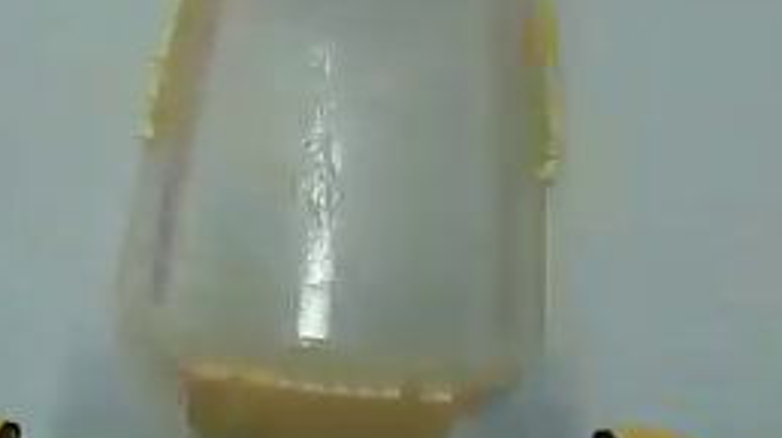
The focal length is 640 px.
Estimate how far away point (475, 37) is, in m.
0.196
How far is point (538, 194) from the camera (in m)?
0.175
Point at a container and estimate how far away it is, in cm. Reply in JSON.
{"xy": [333, 258], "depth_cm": 16.9}
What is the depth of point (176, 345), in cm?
16.0
